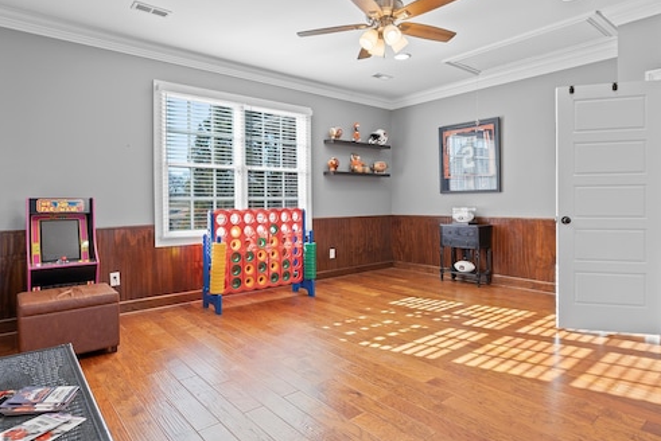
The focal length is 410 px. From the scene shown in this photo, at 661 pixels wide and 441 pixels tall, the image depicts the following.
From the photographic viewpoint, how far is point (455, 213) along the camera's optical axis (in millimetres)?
5450

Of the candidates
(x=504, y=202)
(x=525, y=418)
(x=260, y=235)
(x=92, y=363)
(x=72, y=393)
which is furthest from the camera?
(x=504, y=202)

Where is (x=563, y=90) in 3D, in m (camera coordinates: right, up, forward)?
(1.89, 1.07, 3.33)

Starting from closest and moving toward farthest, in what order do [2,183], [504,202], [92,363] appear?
[92,363]
[2,183]
[504,202]

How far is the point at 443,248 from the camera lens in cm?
563

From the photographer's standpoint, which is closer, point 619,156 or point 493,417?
point 493,417

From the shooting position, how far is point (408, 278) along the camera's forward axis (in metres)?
5.61

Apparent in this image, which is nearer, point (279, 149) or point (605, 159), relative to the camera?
point (605, 159)

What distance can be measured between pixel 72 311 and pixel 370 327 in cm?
227

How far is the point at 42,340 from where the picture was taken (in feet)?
8.92

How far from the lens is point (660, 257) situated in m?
3.17

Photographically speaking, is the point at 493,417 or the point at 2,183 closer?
the point at 493,417

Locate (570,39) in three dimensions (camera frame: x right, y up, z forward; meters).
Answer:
(2.36, 1.79, 4.00)

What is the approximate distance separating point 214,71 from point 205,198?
4.70 feet

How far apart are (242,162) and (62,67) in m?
1.97

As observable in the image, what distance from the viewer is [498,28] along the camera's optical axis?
3738 millimetres

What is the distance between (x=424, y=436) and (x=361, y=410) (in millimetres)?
349

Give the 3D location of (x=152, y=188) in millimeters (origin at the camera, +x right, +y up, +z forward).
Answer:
(-1812, 329, 4073)

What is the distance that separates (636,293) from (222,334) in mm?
3251

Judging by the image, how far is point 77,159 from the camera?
3.61 metres

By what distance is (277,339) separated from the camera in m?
3.24

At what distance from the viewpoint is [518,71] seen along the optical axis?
4.83 metres

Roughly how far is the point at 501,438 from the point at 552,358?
1.20 m
